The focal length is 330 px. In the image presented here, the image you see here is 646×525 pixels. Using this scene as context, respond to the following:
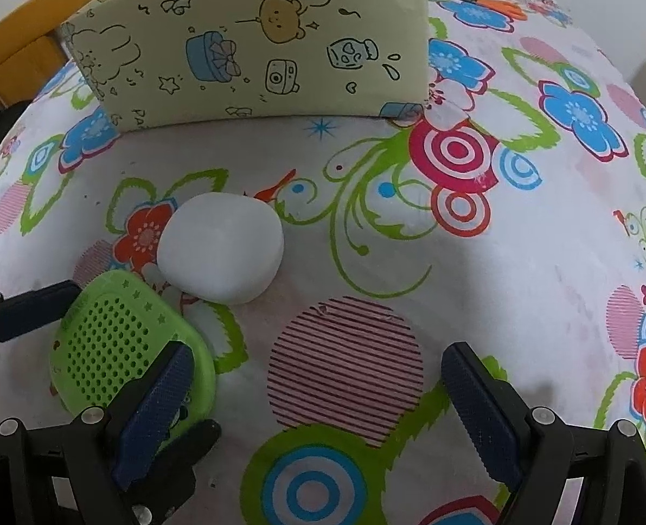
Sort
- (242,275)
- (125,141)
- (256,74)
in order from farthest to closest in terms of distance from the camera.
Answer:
1. (125,141)
2. (256,74)
3. (242,275)

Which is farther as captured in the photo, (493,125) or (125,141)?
(125,141)

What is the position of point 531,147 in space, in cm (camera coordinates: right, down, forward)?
(12.2, -6.6, 16.0)

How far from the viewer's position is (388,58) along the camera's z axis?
0.133 m

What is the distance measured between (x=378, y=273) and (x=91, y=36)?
19.7cm

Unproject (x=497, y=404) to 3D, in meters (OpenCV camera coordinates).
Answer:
(0.047, 0.038, 0.075)

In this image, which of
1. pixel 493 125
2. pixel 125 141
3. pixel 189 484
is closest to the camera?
pixel 189 484

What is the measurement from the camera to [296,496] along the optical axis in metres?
0.099

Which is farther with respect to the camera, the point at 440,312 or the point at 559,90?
the point at 559,90

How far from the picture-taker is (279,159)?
0.167 metres

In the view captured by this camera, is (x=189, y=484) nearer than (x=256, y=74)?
Yes

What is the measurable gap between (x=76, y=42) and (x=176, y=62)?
0.230 feet

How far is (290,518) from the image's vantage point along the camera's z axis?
95mm

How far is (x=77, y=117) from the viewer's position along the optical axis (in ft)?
0.728

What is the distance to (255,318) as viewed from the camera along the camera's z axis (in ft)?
0.428

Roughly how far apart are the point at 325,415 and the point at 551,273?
0.116 metres

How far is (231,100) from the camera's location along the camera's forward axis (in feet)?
0.542

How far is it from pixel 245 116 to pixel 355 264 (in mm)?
113

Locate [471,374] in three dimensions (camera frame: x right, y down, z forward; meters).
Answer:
(0.045, 0.034, 0.091)

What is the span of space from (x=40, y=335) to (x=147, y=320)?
8.5 cm

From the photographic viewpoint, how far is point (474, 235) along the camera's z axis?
0.456 ft

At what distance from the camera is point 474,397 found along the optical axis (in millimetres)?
86

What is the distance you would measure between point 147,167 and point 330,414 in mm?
168
